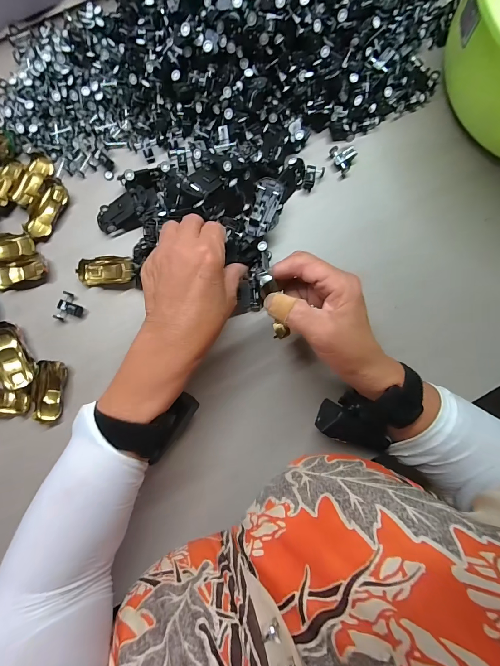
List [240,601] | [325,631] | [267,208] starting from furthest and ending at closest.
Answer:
1. [267,208]
2. [240,601]
3. [325,631]

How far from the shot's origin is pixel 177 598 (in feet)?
0.711

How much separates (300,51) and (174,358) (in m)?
0.360

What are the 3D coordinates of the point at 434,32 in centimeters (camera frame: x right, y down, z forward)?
(22.6, -36.9, 38.6)

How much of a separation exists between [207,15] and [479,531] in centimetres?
48.4

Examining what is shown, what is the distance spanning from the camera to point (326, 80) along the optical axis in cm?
34.7

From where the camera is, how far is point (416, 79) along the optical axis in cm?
37.5

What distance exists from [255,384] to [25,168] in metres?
0.353

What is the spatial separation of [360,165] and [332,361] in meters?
0.265

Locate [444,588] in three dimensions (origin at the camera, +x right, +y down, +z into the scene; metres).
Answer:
(0.100, 0.132, 0.164)

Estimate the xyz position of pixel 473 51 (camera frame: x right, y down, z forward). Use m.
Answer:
(0.224, -0.285, 0.318)

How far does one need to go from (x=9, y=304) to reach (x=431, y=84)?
552 millimetres

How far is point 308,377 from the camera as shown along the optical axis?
13.25 inches

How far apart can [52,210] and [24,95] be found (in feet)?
0.409

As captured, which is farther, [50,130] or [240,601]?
[50,130]

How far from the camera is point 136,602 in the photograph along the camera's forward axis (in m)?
0.224

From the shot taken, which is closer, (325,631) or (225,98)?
(325,631)

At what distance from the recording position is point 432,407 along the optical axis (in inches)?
11.30

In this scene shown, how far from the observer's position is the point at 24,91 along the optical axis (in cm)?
32.6

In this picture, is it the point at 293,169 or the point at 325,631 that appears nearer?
the point at 325,631

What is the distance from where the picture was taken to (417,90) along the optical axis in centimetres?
37.4

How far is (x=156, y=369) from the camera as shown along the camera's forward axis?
22.9 centimetres

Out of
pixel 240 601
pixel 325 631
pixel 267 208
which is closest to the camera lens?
pixel 325 631
